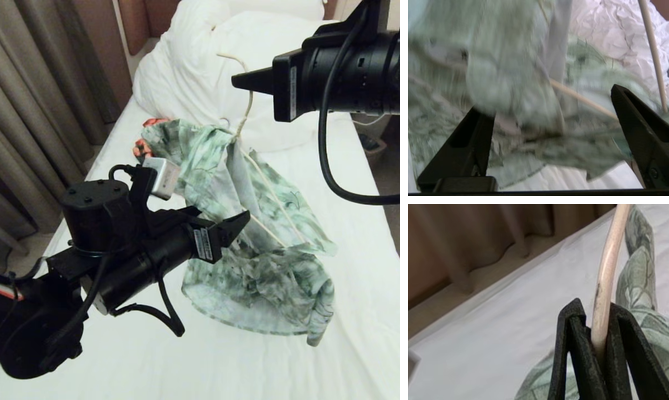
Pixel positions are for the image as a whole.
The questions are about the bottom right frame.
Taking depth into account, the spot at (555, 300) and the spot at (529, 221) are 1.2 m apart.
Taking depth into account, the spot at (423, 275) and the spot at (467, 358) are 1.2 m apart.
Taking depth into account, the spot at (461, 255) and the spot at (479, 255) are 0.1 m apart.
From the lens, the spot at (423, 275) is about 2.0 m away.
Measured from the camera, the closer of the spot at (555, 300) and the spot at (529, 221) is the spot at (555, 300).
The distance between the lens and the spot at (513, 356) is 0.9 m.
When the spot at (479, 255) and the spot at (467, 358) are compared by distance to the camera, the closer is the spot at (467, 358).
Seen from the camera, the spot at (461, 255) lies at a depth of 2.1 m.
